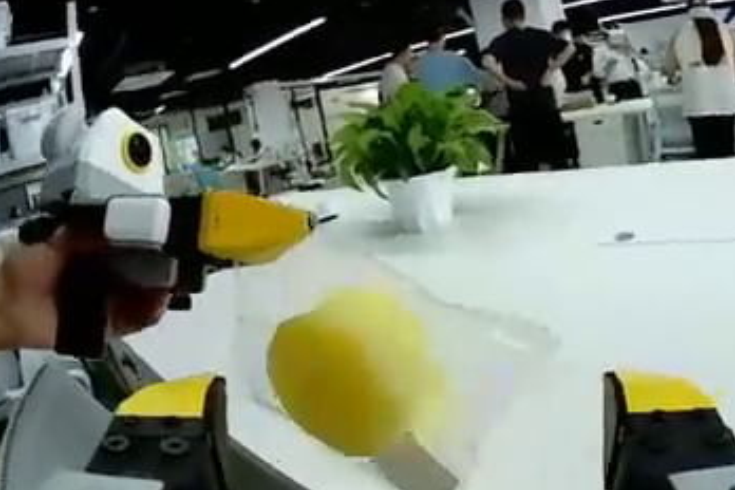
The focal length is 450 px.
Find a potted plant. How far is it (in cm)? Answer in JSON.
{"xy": [404, 148], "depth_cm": 91.1}
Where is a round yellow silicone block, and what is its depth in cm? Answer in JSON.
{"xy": [353, 370], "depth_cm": 15.7}
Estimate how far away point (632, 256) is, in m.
0.60
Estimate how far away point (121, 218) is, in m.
0.17
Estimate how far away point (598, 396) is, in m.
0.34
